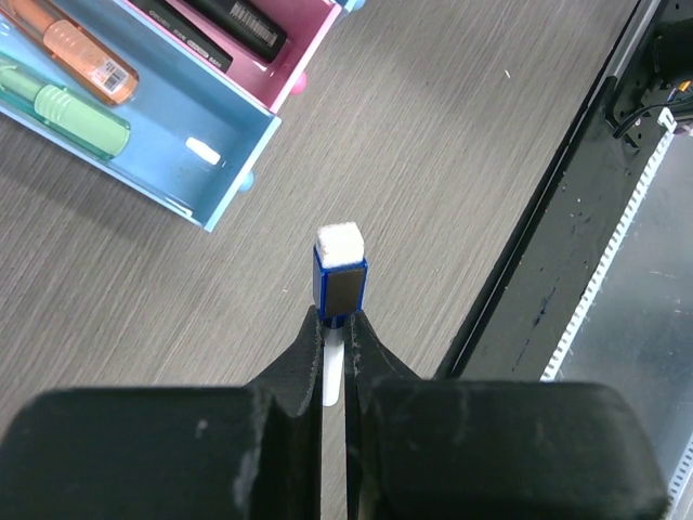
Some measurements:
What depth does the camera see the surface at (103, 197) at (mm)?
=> It's 272 mm away.
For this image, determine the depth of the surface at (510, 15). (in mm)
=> Depth: 385 mm.
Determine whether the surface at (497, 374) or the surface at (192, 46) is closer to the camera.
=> The surface at (192, 46) is closer to the camera.
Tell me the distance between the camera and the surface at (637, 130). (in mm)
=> I'd say 470 mm.
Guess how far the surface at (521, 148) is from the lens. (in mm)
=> 413 mm.
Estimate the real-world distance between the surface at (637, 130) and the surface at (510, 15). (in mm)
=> Straight line: 210 mm.
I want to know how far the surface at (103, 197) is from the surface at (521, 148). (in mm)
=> Around 363 mm.
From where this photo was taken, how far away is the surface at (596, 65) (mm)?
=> I'd say 440 mm.
